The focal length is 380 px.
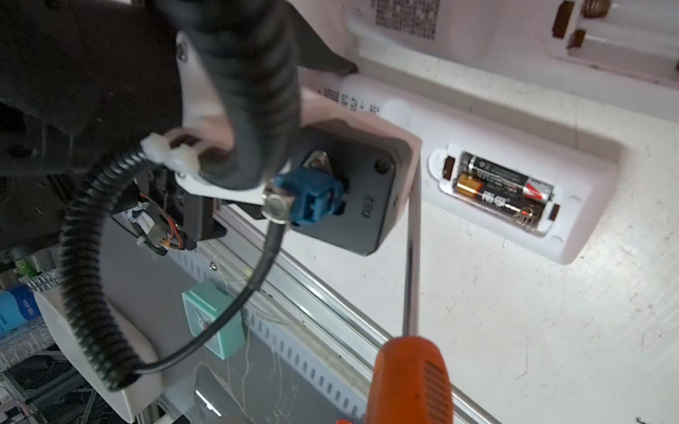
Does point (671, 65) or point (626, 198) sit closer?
point (671, 65)

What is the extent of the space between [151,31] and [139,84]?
0.02 metres

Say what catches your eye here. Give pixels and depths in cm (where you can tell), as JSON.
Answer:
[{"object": "orange screwdriver", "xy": [409, 396]}, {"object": "white remote", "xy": [588, 195], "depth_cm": 16.1}]

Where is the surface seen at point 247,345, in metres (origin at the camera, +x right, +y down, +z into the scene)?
(-0.102, 0.145, 0.449)

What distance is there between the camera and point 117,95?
144 mm

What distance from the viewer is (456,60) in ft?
0.57

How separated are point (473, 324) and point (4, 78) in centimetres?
23.5

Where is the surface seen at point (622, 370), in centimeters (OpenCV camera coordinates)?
(15.6, 8.2, 18.2)

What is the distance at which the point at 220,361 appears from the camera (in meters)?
0.52

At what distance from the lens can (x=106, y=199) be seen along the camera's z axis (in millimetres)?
133

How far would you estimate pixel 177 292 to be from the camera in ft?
1.70

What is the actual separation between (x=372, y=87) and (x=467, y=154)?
6.3 centimetres

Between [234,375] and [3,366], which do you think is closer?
[234,375]

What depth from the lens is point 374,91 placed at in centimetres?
21.3

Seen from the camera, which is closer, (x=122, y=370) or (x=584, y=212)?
(x=122, y=370)

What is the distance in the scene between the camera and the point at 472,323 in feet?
0.78

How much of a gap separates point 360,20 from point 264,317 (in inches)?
11.29

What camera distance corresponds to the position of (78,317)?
0.12 meters
